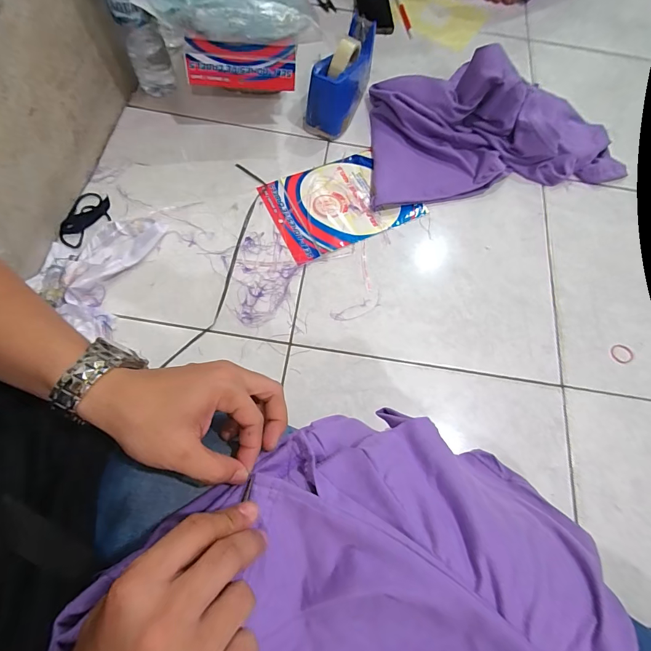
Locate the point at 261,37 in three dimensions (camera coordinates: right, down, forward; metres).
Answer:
(-0.094, -0.419, 0.530)

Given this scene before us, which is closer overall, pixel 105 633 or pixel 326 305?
pixel 105 633

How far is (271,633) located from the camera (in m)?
0.263

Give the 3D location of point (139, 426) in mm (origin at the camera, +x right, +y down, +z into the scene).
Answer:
(-120, 65, 236)

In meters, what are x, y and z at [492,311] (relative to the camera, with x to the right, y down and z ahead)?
(0.254, -0.021, 0.552)

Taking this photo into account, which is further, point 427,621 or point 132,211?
point 132,211

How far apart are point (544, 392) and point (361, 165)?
46.6 cm

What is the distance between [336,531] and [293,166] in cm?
56.8

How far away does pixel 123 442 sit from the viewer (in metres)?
0.237

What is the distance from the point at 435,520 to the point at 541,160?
621 mm

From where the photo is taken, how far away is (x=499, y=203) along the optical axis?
2.032 feet

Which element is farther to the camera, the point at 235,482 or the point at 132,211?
the point at 132,211

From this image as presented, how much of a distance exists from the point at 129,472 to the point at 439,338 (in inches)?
16.51

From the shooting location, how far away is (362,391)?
0.499 m

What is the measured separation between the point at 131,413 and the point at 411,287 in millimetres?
434

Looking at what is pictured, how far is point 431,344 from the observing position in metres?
0.532

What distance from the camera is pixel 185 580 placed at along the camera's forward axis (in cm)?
19.3

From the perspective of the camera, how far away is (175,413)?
0.240 metres

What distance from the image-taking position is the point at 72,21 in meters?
0.501

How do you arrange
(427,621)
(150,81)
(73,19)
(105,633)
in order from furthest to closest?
(150,81), (73,19), (427,621), (105,633)

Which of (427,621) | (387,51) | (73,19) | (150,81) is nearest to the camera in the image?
(427,621)

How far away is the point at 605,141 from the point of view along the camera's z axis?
0.643m

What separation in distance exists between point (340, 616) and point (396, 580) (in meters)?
0.051
